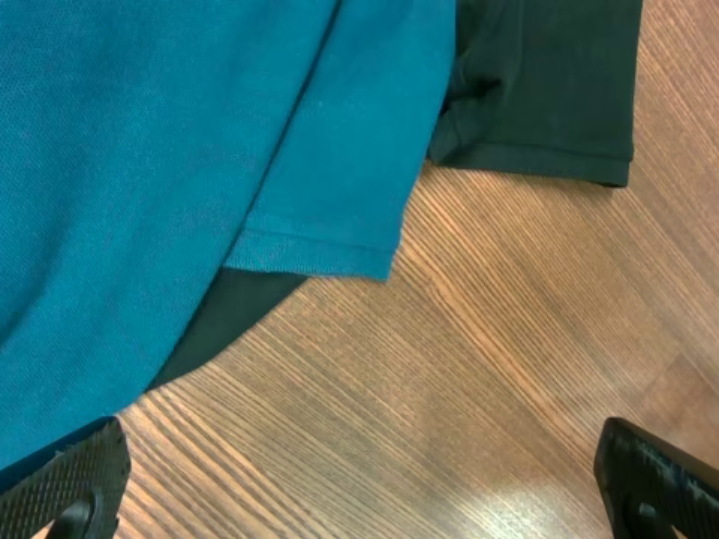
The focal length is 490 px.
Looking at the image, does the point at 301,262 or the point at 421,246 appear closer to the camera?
the point at 301,262

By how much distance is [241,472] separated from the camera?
234mm

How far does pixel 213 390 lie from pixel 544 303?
7.29 inches

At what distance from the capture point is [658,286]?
0.993 feet

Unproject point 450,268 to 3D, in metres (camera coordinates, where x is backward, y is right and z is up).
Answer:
(-0.258, 0.048, 0.000)

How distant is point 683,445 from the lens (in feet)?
1.050

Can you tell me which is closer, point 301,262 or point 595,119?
point 301,262

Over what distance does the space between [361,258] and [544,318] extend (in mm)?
121

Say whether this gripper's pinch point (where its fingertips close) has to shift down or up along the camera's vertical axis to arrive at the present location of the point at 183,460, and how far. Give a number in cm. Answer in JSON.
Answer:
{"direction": "down", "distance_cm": 5.5}

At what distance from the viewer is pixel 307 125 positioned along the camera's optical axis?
8.27 inches

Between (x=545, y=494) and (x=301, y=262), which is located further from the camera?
(x=545, y=494)

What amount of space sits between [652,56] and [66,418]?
362mm

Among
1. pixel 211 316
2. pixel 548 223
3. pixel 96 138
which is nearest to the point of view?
pixel 96 138

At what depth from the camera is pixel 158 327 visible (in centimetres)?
20.3

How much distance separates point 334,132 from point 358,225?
0.042m

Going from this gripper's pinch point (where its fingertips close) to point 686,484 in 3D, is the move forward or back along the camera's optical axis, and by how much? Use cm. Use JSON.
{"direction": "back", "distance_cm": 2.6}

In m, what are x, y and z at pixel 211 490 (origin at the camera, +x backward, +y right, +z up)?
(-0.230, -0.070, -0.105)

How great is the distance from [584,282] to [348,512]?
186 millimetres

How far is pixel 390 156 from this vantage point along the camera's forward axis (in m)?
0.214

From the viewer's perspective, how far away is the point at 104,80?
0.176m

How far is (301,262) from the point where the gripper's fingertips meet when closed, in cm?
13.1

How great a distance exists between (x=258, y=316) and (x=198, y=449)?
0.068 meters

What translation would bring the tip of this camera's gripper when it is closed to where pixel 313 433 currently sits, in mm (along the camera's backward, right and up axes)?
(-148, -23, -48)

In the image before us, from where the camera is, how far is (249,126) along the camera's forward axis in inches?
7.87

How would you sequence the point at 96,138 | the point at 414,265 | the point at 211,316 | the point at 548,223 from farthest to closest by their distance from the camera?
the point at 548,223
the point at 414,265
the point at 211,316
the point at 96,138

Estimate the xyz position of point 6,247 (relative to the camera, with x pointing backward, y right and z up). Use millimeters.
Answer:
(-172, -125, 8)

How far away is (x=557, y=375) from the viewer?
0.933 ft
